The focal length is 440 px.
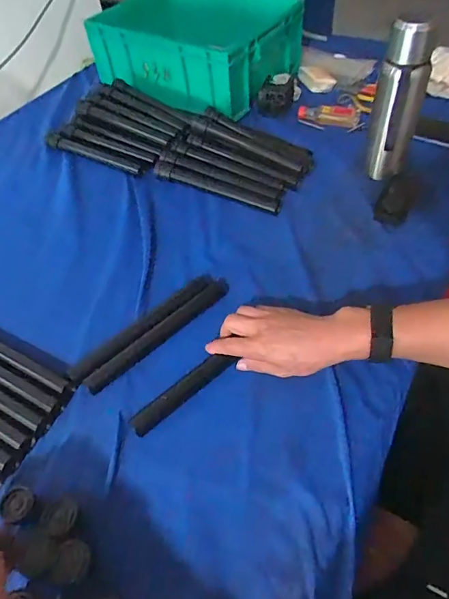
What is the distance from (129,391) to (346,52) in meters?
1.121

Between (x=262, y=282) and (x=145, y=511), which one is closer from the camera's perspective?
(x=145, y=511)

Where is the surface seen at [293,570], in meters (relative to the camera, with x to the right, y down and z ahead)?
(0.065, 0.258, 0.423)

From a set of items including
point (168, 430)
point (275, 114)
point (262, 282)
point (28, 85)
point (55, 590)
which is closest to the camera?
point (55, 590)

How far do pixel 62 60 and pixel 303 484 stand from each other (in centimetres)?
135.2

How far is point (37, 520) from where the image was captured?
43.9 cm

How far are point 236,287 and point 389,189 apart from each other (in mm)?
317

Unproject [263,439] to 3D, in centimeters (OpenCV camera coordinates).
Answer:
(4.4, 15.8, 50.1)

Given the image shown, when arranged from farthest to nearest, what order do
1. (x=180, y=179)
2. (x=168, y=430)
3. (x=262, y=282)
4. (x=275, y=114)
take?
(x=275, y=114)
(x=180, y=179)
(x=262, y=282)
(x=168, y=430)

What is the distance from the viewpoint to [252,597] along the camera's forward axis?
16.18 inches

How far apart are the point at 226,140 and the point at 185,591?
730 mm

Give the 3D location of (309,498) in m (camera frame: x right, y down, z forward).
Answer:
(0.088, 0.207, 0.461)

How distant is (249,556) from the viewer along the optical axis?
432 millimetres

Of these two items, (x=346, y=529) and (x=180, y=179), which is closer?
(x=346, y=529)

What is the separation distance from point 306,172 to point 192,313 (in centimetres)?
37.2

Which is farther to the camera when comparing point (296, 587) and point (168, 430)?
point (168, 430)

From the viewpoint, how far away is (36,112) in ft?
3.349

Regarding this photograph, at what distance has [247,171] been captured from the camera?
824 mm

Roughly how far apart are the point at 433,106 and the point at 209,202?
1.869 feet

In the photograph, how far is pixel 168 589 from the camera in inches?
16.16

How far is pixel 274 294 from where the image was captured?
651 mm

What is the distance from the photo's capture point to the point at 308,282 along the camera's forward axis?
667mm

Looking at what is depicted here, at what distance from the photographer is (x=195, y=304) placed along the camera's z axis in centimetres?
62.6
